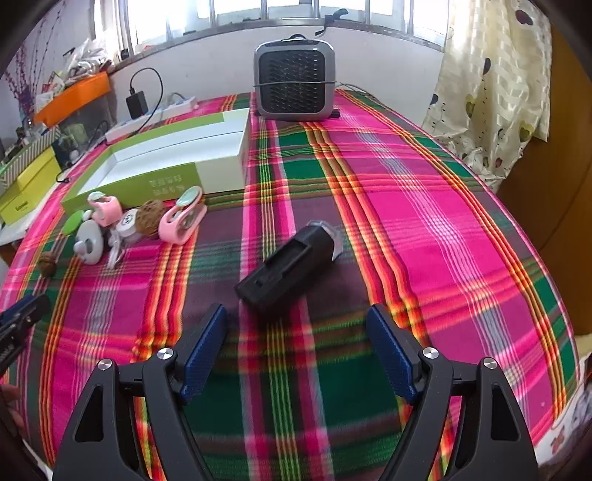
Q: Which lies at a shorter distance from the camera: the grey heater at (295, 80) or point (409, 130)?
A: grey heater at (295, 80)
Q: Ranking point (427, 97) and point (247, 239) by distance from the camera, which comes out farther?
A: point (427, 97)
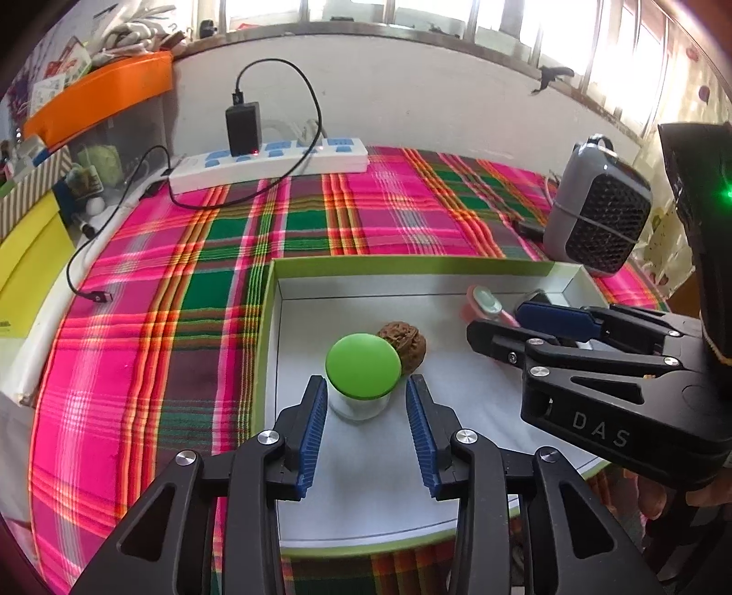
Q: Which lies at a shorter distance from the camera: point (312, 346) or point (445, 185)?
A: point (312, 346)
Q: Ranking the walnut at (405, 343) and the black charger at (244, 129) by distance from the camera, which comes out farther?
A: black charger
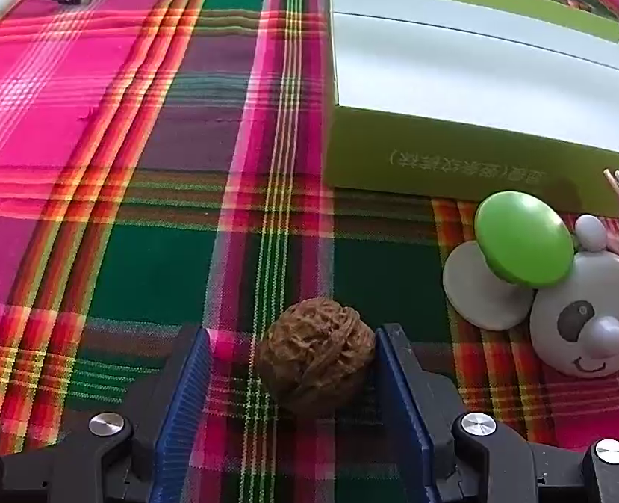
Q: Which lies at a shorter distance from the camera: point (405, 416) or point (517, 229)?
A: point (405, 416)
Q: Ranking the plaid cloth at (113, 189) and the walnut at (315, 363) by distance from the camera, which comes out farther?
A: plaid cloth
